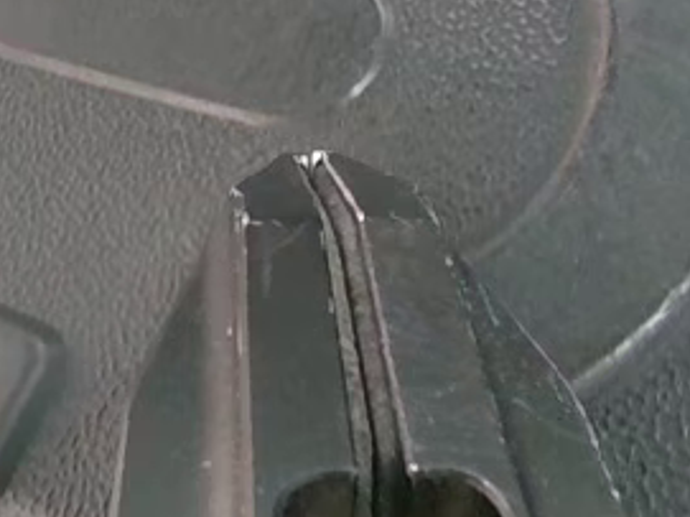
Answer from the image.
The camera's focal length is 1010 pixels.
How far is pixel column 357, row 6 from where the picture was taken? 12.1 cm
Need the camera-distance difference: the lid seen at column 184, row 11 minus pixel column 423, row 462. 6.2 cm
Say the depth of pixel column 655, row 317. 9.5 cm
Need depth of pixel column 250, row 332 from the camera. 7.2 cm
